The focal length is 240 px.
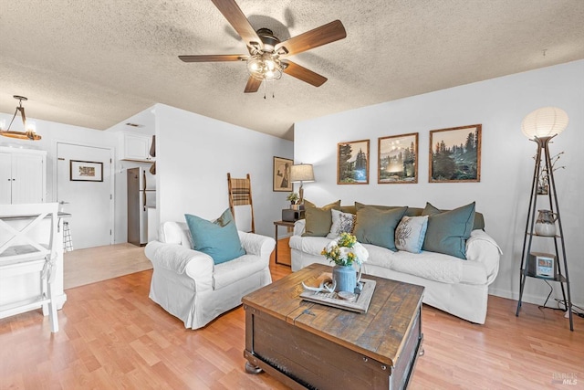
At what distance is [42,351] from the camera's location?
5.61 feet

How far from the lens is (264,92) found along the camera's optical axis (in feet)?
10.1

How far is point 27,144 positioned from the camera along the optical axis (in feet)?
13.8

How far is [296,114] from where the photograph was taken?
156 inches

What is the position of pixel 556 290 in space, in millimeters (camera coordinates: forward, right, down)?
(2404, 2640, 957)

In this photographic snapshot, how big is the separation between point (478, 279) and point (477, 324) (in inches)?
15.9

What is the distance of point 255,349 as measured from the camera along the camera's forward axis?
4.87ft

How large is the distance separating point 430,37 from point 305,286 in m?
2.17

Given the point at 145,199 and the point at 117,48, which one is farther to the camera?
the point at 145,199

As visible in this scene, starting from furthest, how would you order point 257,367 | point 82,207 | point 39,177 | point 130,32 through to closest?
1. point 82,207
2. point 39,177
3. point 130,32
4. point 257,367

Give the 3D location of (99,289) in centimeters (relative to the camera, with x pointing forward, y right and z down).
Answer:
(274, -220, 108)

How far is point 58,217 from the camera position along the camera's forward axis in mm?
2217

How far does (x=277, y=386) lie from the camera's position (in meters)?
1.41

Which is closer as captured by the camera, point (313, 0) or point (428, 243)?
point (313, 0)

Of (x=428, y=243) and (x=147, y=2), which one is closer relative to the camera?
(x=147, y=2)

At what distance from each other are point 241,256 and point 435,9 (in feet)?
8.43

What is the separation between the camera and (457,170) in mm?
2906

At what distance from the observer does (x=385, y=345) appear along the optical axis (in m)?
1.05

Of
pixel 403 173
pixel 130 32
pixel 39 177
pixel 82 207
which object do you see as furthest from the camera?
pixel 82 207

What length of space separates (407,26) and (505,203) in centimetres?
218

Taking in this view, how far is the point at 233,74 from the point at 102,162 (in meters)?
4.16

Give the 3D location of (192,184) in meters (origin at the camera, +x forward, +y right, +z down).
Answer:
(3.84, -1.59, -0.16)

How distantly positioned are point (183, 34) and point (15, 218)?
221 centimetres
